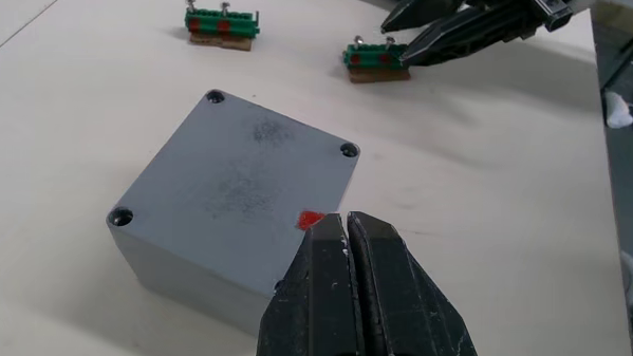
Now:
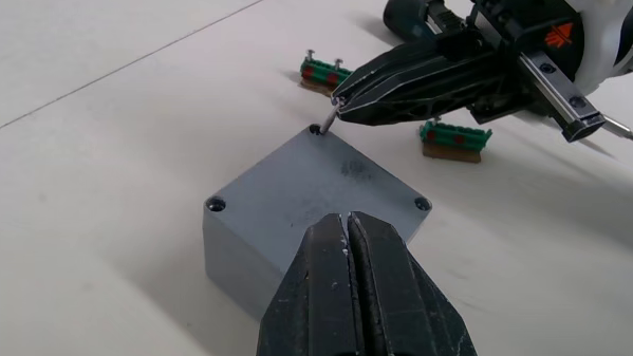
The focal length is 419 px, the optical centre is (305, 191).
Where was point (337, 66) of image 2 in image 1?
[225, 10]
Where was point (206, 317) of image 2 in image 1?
[152, 331]
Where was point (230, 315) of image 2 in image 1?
[178, 320]
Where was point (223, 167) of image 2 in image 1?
[127, 158]
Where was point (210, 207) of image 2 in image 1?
[116, 222]
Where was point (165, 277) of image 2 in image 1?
[94, 301]
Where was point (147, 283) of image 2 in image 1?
[75, 315]
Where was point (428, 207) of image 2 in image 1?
[357, 152]
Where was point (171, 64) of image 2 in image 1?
[32, 52]
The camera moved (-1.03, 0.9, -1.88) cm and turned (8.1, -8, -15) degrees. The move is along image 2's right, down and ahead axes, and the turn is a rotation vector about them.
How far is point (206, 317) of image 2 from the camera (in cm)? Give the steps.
In image 1: (152, 331)
Lens distortion: small
With the camera's turn undone = (152, 331) rotated by (-8.1, 8, 15) degrees = (171, 353)
Parallax in y = 353 - 317 = 36 px
Pixels from centre = 353 - 191 = 162 px
Depth = (focal length * move down - pixels from centre * move ahead) / parallax = (419 * 0.9 - 162 * (-1.88)) / 36 = (377.1 - (-304.56)) / 36 = 681.66 / 36 = 18.9 cm
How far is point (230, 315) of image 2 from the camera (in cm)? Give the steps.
In image 1: (178, 320)
Lens distortion: small
With the camera's turn undone = (178, 320) rotated by (-8.1, 8, 15) degrees = (198, 350)
Parallax in y = 350 - 315 = 35 px
Pixels from centre = 350 - 191 = 159 px
Depth = (focal length * move down - pixels from centre * move ahead) / parallax = (419 * 0.9 - 159 * (-1.88)) / 35 = (377.1 - (-298.92)) / 35 = 676.02 / 35 = 19.3 cm
